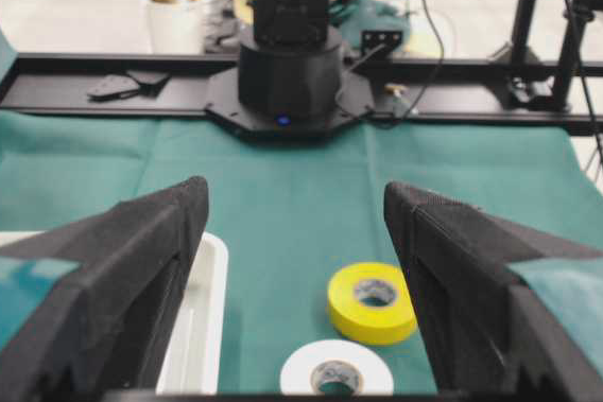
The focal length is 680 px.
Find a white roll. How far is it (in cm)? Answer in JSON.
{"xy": [323, 362], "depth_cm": 47.3}
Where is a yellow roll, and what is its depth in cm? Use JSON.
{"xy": [369, 300], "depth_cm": 55.2}
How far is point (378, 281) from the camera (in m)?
0.558
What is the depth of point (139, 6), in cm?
367.9
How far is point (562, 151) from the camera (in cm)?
77.9
